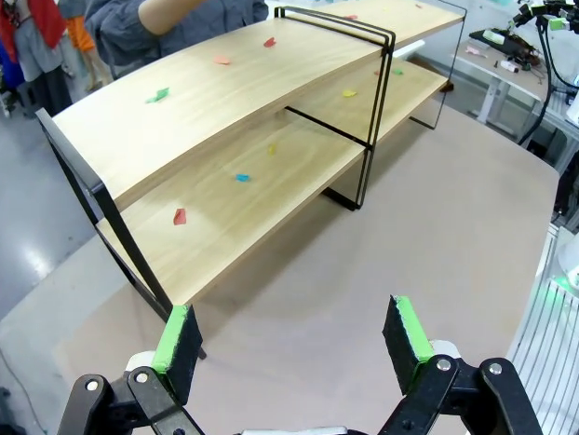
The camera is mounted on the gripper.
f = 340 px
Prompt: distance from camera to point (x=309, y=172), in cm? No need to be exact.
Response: About 51 centimetres from the camera.

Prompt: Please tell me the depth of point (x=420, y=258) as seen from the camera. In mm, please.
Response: Estimated at 597 millimetres.

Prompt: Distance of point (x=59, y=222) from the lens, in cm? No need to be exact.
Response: Maybe 165 centimetres.

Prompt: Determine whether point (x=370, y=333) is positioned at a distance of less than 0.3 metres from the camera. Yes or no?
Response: no

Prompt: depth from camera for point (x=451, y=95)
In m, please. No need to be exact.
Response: Maybe 2.87 metres.

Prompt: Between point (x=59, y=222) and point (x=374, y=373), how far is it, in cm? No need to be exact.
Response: 190 centimetres or so.

